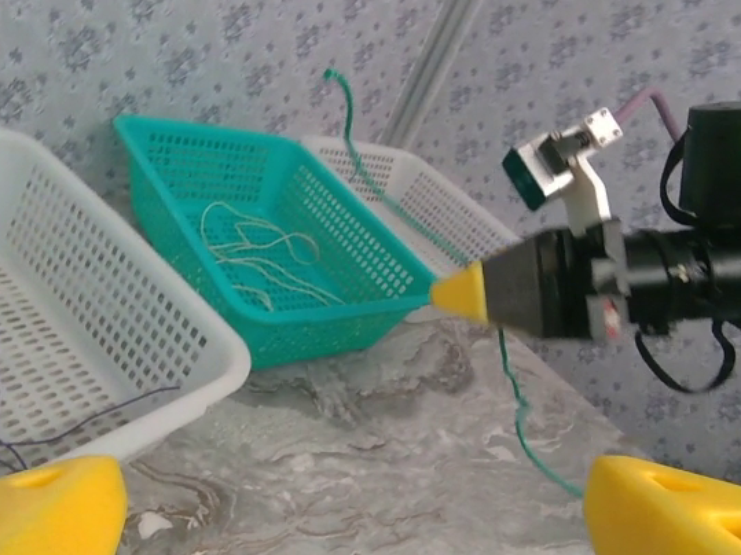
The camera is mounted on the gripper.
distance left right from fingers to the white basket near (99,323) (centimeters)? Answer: 20.8 cm left
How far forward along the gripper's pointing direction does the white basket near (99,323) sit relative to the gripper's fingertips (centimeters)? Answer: around 31.3 cm
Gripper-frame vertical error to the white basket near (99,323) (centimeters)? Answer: 14.8 cm down
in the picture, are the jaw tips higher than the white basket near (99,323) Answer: no
